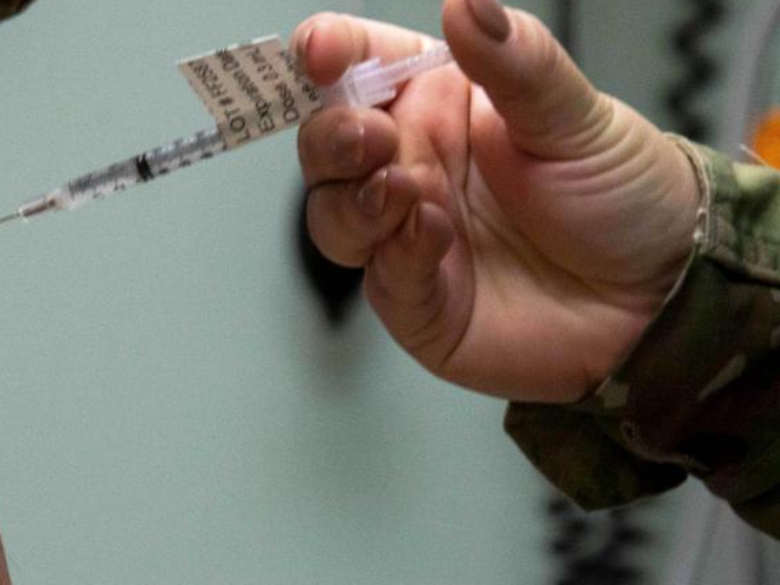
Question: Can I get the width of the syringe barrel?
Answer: 0.006m

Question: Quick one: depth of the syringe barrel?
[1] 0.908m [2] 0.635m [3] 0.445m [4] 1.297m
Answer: 3

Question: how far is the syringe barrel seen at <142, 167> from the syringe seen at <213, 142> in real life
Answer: 0.018m

